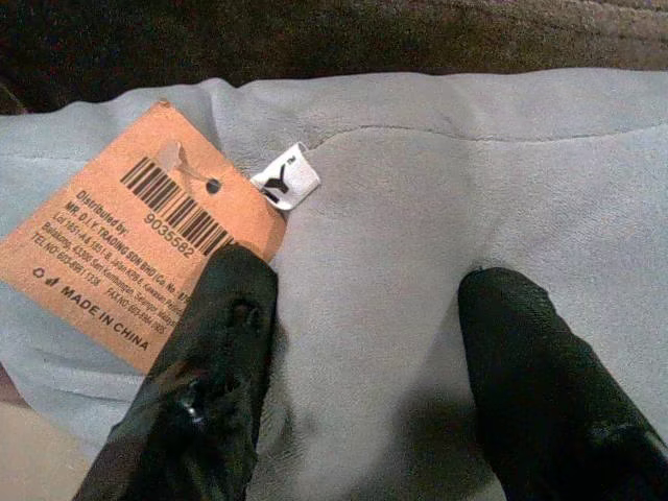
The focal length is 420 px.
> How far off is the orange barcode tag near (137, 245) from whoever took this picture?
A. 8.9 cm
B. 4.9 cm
A
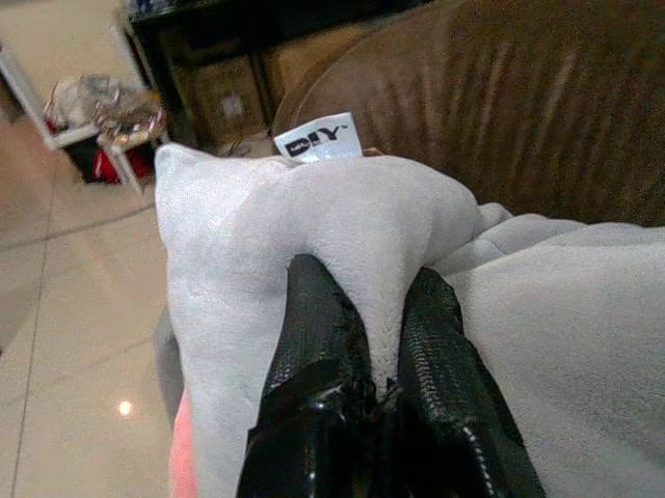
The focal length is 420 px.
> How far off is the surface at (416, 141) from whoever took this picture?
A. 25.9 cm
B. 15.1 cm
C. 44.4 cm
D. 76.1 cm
D
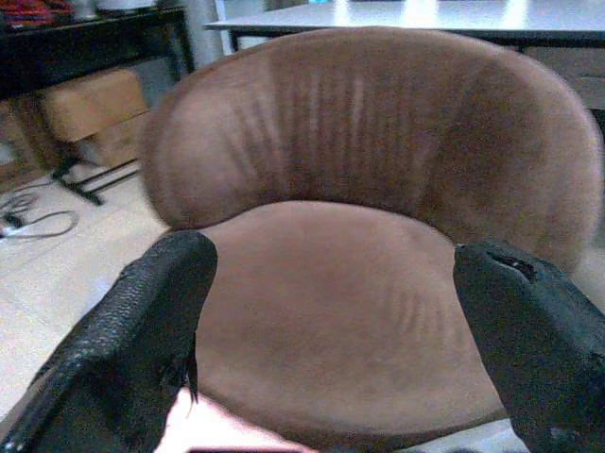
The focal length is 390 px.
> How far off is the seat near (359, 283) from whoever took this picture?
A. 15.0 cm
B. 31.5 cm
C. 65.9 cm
C
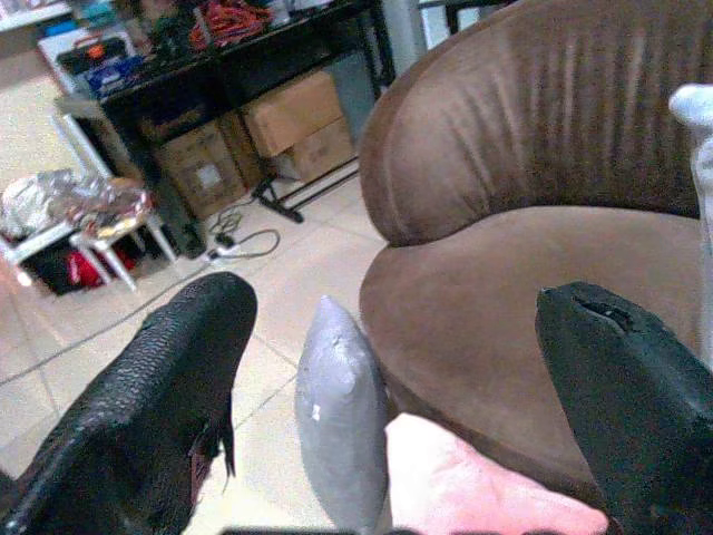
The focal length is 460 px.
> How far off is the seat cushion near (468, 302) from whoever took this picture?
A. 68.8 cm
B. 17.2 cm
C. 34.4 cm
A
